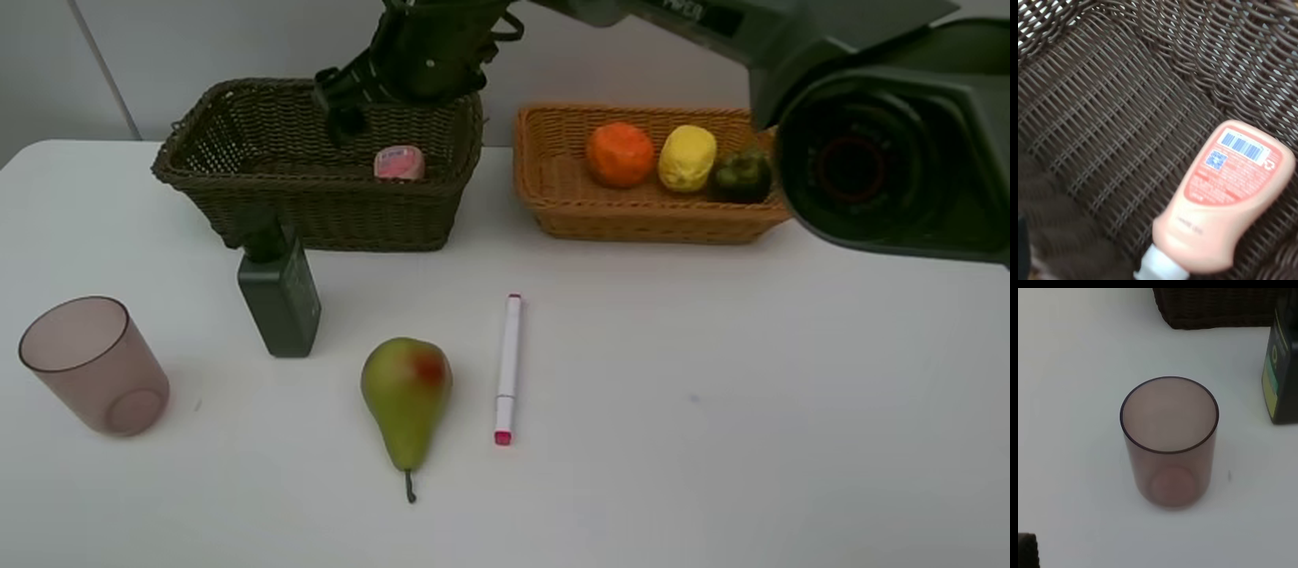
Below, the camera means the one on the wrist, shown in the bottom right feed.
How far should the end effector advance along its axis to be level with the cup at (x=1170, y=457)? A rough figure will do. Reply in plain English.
Along the gripper's pointing direction, the cup at (x=1170, y=457) lies ahead of the fingertips by 18 centimetres.

